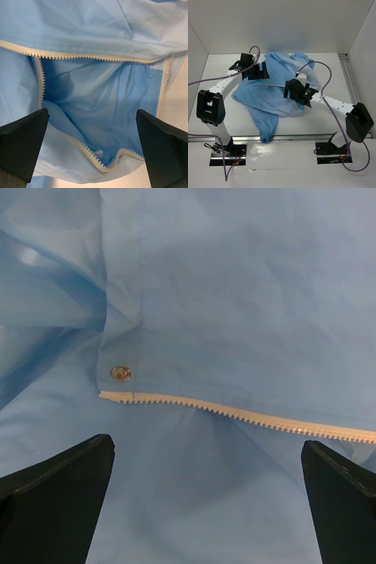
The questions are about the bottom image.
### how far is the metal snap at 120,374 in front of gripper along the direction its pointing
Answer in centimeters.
6.2 cm

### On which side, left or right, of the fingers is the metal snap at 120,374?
left

